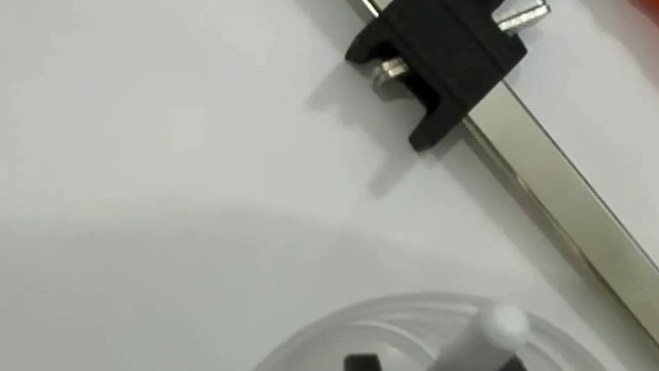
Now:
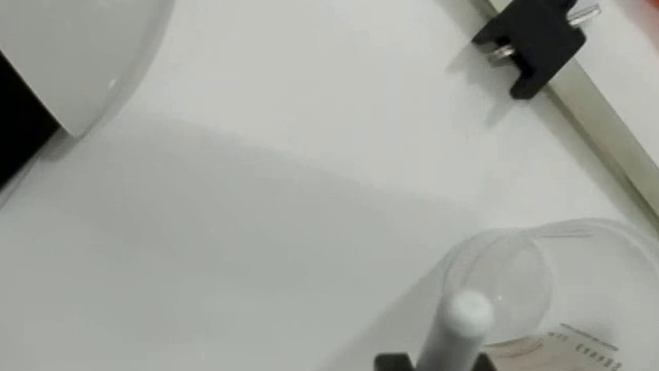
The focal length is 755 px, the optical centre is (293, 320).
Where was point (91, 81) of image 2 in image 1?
out of view
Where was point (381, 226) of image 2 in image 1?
[200, 347]
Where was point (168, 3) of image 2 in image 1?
out of view
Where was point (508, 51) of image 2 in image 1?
[396, 68]
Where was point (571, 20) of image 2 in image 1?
[502, 21]
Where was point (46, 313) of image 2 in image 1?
out of view
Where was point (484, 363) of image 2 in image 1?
on the gripper
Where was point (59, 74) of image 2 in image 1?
out of view
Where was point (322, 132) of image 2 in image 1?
[101, 195]
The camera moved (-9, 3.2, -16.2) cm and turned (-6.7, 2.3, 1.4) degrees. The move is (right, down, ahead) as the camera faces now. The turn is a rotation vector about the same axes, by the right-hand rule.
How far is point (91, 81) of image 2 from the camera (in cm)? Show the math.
In image 1: out of view, so can't triangulate
Estimated depth ≈ 36.8 cm
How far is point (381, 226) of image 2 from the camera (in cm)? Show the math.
In image 1: (200, 347)
Lens distortion: small
Without the rotation = (200, 347) rotated by (6.7, -2.3, -1.4) degrees = (168, 261)
Parallax in x = 168 − 381 = -213 px
Pixels from centre = 168 − 293 = -125 px
Depth = (focal length × move right − pixels from centre × move ahead) ÷ parallax = (755 × (-9) − (-125) × (-16.2)) ÷ (-213) = (-6795 − 2025) ÷ (-213) = -8820 ÷ (-213) = 41.4 cm
